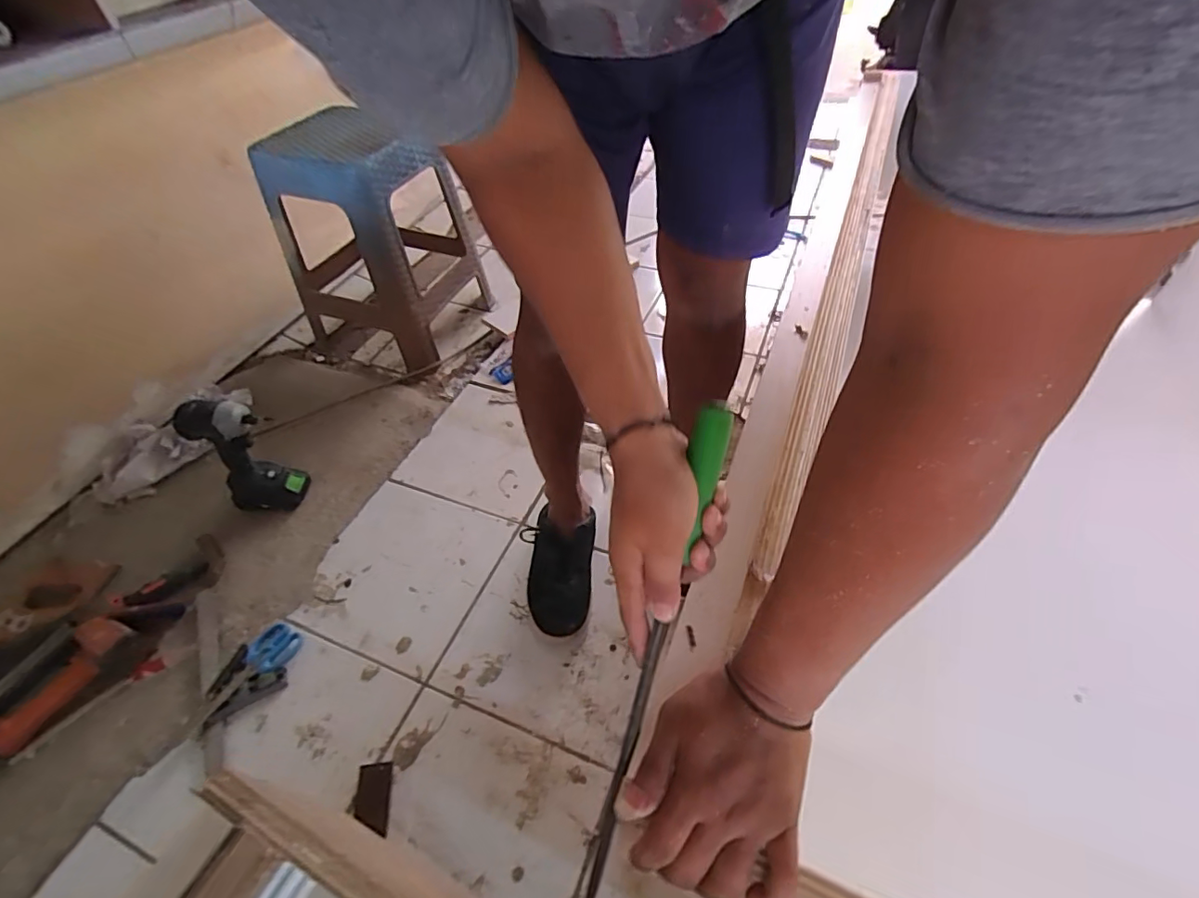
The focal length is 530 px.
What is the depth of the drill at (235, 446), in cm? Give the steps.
Opposite edges: (193, 398), (291, 511)
Real size ≈ 26.7 cm
Size in pixels = √((291 − 193)² + (511 − 398)²) = 150 px
Depth = focal length × real size ÷ size in pixels = 530 × 26.7 ÷ 150 = 94.3 cm
